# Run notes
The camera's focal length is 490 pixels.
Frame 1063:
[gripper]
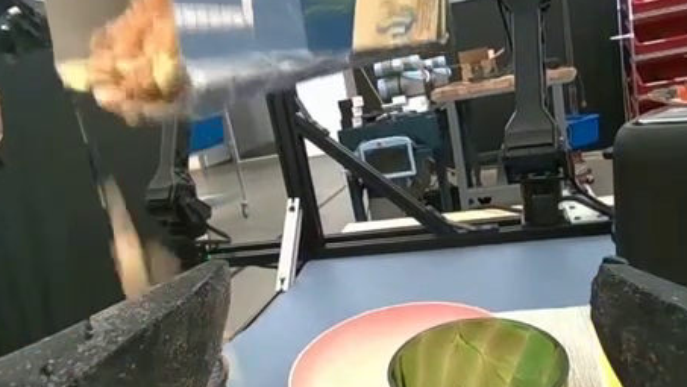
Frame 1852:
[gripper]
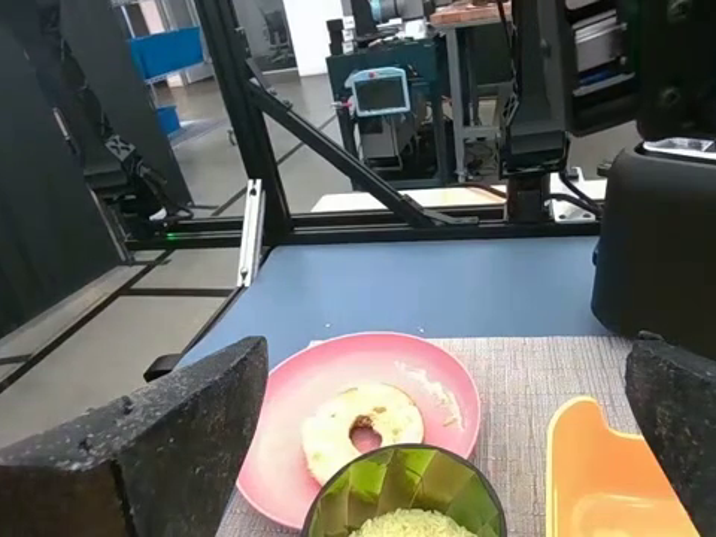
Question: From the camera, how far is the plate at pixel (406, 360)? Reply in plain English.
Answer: The plate at pixel (406, 360) is at a depth of 43.0 centimeters.

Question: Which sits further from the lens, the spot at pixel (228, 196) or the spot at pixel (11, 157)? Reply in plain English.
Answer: Looking at the spot at pixel (11, 157) and the spot at pixel (228, 196), the one further back is the spot at pixel (228, 196).

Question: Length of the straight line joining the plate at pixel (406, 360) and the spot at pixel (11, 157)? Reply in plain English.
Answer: Taking depth into account, the plate at pixel (406, 360) and the spot at pixel (11, 157) are 248.6 centimeters apart.

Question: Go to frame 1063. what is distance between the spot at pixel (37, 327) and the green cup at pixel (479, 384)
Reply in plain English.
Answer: The distance of the spot at pixel (37, 327) from the green cup at pixel (479, 384) is about 259.4 centimeters.

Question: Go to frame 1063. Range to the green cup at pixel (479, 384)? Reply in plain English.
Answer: By my estimate, the green cup at pixel (479, 384) is 28.4 centimeters from the camera.

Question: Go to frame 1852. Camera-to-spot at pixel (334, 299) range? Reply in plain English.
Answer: The camera is separated from the spot at pixel (334, 299) by 56.9 centimeters.

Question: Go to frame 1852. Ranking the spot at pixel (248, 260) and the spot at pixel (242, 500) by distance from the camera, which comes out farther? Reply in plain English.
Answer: Between the spot at pixel (248, 260) and the spot at pixel (242, 500), the more distant from the lens is the spot at pixel (248, 260).

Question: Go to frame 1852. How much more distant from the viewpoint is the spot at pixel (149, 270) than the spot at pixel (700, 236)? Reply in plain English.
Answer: The spot at pixel (149, 270) sits deeper in the scene than the spot at pixel (700, 236), by 246.7 centimeters.

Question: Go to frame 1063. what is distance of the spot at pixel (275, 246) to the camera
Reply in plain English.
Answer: The picture puts the spot at pixel (275, 246) at a depth of 84.6 centimeters.

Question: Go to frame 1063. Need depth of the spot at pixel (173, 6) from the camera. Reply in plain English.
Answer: The range from the camera to the spot at pixel (173, 6) is 14.7 centimeters.

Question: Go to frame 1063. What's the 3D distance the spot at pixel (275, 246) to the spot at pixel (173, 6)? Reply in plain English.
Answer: In the real scene, the spot at pixel (275, 246) and the spot at pixel (173, 6) are separated by 71.7 centimeters, point to point.

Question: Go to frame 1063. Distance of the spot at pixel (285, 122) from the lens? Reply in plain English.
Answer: The range from the camera to the spot at pixel (285, 122) is 74.1 centimeters.

